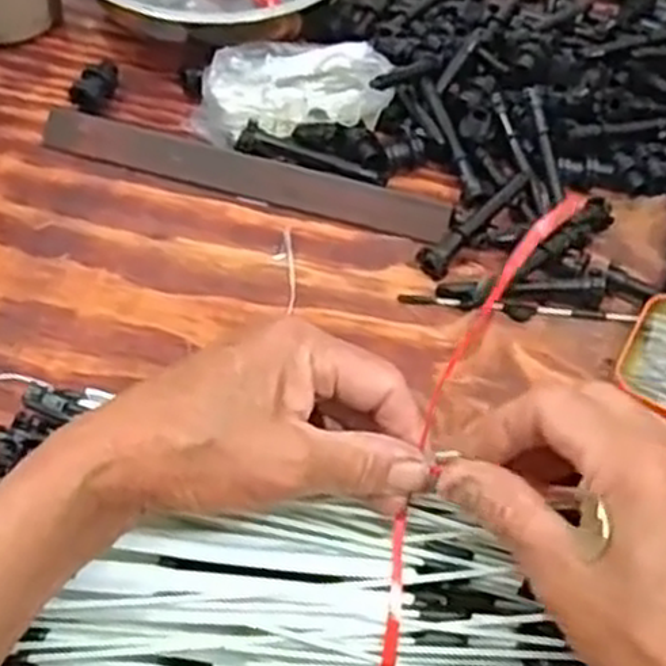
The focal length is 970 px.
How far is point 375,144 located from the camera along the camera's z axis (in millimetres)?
622

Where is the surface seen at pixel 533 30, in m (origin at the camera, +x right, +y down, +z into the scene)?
(0.148, -0.223, 0.702)

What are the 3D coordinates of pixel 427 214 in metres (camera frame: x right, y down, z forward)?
(0.060, -0.075, 0.609)

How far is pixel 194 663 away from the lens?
39.5 cm

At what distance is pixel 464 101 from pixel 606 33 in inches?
5.79

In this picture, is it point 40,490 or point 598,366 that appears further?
point 598,366

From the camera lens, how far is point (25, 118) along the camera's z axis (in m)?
0.664

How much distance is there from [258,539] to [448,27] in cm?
44.9

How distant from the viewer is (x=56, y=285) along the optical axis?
575 mm

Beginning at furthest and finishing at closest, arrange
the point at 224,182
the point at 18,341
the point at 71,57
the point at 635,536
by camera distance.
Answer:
the point at 71,57 → the point at 224,182 → the point at 18,341 → the point at 635,536

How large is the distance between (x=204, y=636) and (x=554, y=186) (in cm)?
36.4

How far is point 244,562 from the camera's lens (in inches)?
15.40

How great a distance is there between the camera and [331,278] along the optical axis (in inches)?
22.87

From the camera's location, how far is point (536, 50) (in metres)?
0.675

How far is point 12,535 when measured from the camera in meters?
0.330

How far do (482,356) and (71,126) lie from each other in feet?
1.008

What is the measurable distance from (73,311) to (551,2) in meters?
0.449

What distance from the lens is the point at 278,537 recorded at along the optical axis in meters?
0.401

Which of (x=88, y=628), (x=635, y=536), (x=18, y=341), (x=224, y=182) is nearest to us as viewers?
(x=635, y=536)

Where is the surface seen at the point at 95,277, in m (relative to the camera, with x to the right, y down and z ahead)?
(-0.140, -0.033, 0.579)

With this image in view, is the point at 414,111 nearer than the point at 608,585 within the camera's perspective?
No

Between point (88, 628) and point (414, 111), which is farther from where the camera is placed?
point (414, 111)

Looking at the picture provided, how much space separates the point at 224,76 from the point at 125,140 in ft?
0.253
